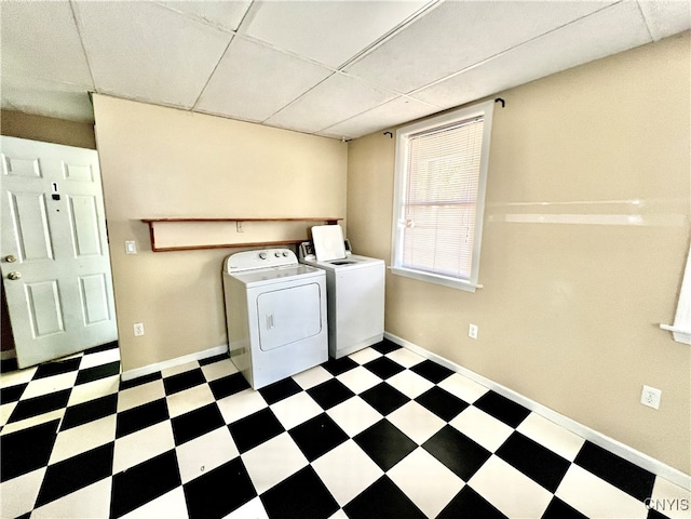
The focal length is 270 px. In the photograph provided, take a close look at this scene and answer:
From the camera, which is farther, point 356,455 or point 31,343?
point 31,343

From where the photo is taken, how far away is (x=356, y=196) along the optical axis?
10.5 feet

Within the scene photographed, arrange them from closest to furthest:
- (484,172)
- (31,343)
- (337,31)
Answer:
(337,31) < (484,172) < (31,343)

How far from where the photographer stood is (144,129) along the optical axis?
2.09 m

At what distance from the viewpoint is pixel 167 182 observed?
87.7 inches

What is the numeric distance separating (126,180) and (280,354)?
179 cm

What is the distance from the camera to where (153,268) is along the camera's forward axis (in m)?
2.26

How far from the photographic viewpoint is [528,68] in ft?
5.16

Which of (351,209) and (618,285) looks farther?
(351,209)

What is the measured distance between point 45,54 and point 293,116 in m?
1.47

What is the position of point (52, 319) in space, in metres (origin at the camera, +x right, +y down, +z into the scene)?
(-2.66, 0.54, 2.46)

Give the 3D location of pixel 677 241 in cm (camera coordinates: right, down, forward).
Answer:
(162, -9, 133)

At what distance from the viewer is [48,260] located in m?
2.39

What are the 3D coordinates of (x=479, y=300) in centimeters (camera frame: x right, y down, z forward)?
(107, 32, 215)

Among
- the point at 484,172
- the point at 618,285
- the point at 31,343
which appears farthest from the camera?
the point at 31,343

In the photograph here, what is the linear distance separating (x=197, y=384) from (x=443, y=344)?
2121 mm

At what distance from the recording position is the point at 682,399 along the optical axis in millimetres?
1368

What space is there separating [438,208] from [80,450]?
2970 millimetres

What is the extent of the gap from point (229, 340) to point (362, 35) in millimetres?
2521

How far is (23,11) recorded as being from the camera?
111 centimetres

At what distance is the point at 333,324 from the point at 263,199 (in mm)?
1407

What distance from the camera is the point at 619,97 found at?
1.44 m

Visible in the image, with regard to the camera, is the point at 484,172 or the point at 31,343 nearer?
the point at 484,172
